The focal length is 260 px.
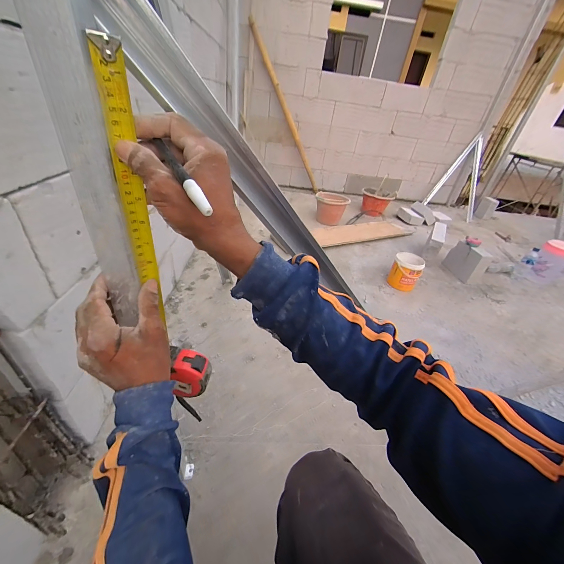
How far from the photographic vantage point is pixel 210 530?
575mm

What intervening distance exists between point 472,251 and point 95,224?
203.5cm

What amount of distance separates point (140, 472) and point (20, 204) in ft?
1.471

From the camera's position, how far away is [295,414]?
81.6 centimetres

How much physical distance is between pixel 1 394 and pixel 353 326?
643 millimetres

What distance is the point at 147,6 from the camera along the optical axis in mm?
202

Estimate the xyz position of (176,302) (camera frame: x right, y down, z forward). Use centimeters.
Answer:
(-47.1, 9.3, 117.3)

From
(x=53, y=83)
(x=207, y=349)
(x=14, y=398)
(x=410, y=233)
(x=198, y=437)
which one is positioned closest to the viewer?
(x=53, y=83)

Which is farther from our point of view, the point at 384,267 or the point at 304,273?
the point at 384,267

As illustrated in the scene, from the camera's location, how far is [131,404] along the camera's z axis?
0.273 metres

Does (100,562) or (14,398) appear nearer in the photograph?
(100,562)

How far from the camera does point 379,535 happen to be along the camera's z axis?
11.70 inches

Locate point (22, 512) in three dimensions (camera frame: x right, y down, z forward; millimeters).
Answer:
(-478, 425, 486)

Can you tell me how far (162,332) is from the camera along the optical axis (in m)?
0.307

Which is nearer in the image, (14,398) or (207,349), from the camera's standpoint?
(14,398)

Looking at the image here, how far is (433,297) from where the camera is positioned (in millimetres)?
1537

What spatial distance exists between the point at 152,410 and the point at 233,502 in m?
0.535

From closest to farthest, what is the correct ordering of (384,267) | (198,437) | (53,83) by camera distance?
(53,83) < (198,437) < (384,267)

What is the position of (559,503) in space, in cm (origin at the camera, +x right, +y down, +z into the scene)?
(16.3, 13.0, 15.4)

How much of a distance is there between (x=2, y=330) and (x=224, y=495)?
0.579 m

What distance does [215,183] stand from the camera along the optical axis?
22.2cm

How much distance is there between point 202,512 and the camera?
600 millimetres

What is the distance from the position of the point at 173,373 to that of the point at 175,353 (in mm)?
28
